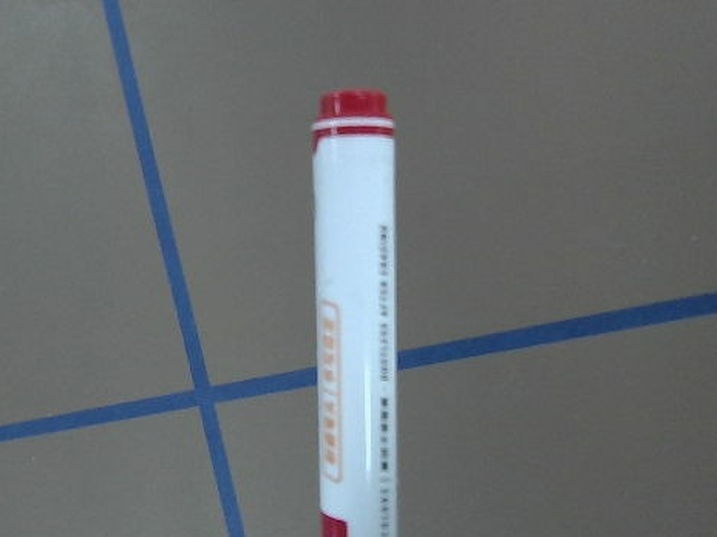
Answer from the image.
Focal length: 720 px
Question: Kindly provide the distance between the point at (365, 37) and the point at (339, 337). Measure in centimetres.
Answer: Roughly 28.4 centimeters.

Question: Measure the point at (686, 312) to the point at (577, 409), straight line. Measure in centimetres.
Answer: Roughly 6.9 centimeters.

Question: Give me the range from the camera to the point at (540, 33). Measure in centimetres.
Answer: Roughly 35.7 centimeters.

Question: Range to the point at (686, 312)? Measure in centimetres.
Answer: Roughly 35.0 centimeters.

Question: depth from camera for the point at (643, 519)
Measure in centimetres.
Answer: Roughly 36.0 centimeters.

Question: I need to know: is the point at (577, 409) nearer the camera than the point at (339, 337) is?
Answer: No.

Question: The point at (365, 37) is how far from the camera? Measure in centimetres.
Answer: Roughly 37.5 centimeters.

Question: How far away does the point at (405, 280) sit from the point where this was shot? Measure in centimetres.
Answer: Roughly 37.8 centimeters.

